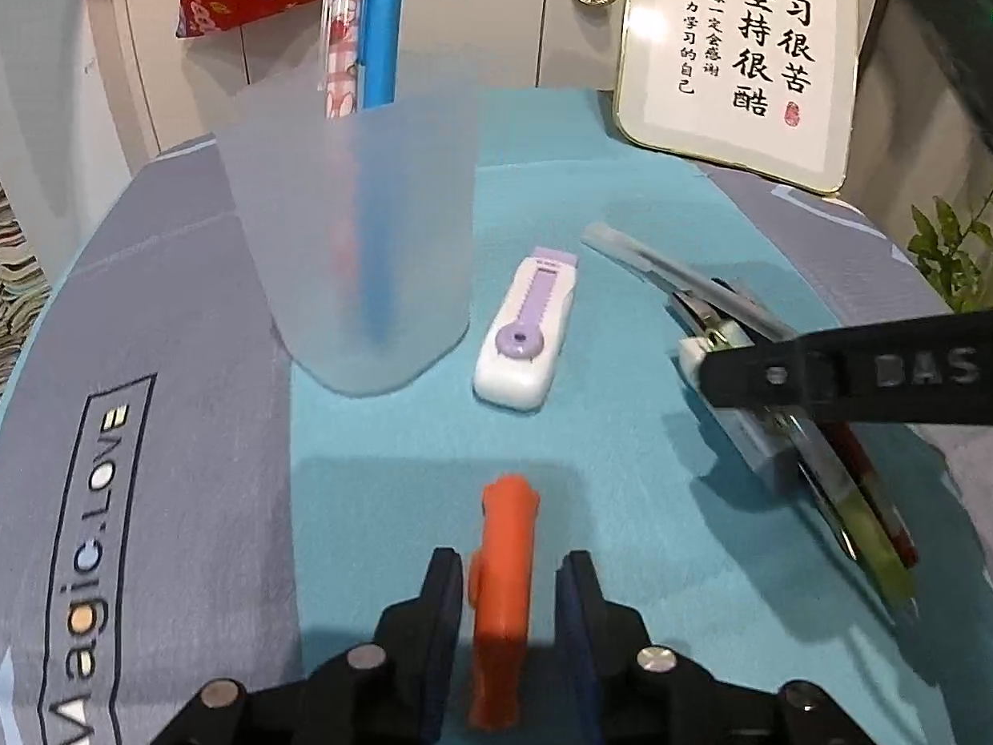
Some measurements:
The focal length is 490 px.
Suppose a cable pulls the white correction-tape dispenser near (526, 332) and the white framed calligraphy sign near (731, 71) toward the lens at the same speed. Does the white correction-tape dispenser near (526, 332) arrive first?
Yes.
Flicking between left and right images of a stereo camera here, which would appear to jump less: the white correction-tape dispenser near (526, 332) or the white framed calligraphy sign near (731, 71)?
The white framed calligraphy sign.
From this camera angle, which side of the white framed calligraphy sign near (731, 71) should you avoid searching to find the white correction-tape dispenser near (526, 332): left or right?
Right.
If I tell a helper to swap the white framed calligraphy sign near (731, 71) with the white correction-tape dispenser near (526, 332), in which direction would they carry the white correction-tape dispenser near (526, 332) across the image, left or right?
Right.
